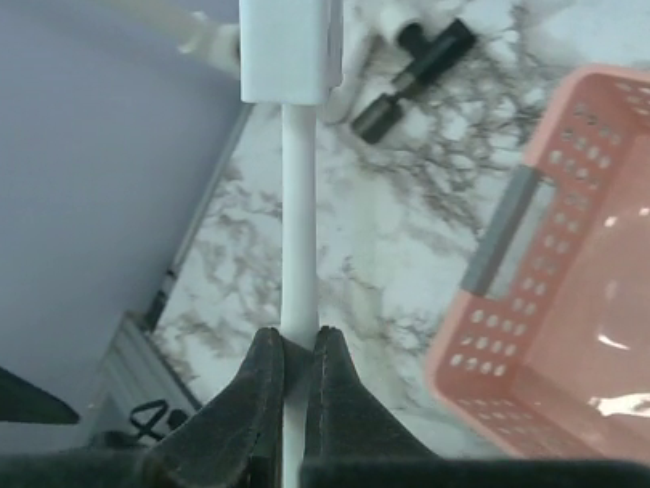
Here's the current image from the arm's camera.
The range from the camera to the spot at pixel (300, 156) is 0.127 m.
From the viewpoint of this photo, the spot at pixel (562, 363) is 0.398 m away.
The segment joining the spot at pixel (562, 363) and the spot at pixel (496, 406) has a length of 0.057 m.
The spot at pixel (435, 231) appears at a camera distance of 0.499 m.
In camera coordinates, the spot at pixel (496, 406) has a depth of 0.376 m.
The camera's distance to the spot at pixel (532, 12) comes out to 0.484 m.
